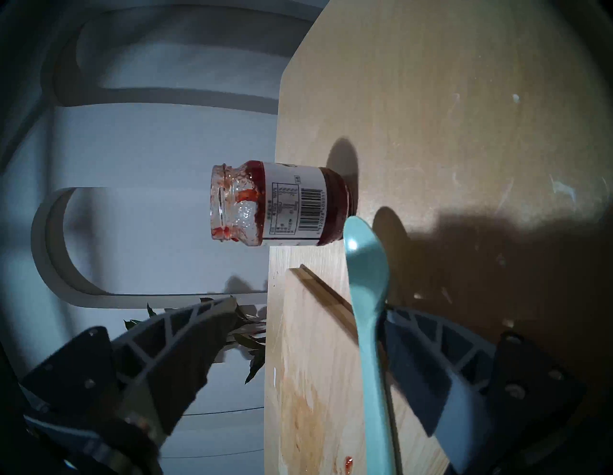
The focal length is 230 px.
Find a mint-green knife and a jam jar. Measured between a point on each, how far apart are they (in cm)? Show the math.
Mint-green knife: at (365, 253), depth ≈ 11.5 cm
Jam jar: at (262, 201), depth ≈ 13.4 cm
Gap in the image plane ≈ 6.1 cm
Depth gap = 13.4 − 11.5 = 1.9 cm
Distance = √(gap in the image plane² + depth gap²) = √(6.1² + 1.9²) = 6.4 cm
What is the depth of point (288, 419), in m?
0.250
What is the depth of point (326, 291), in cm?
19.4
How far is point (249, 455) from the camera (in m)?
1.985
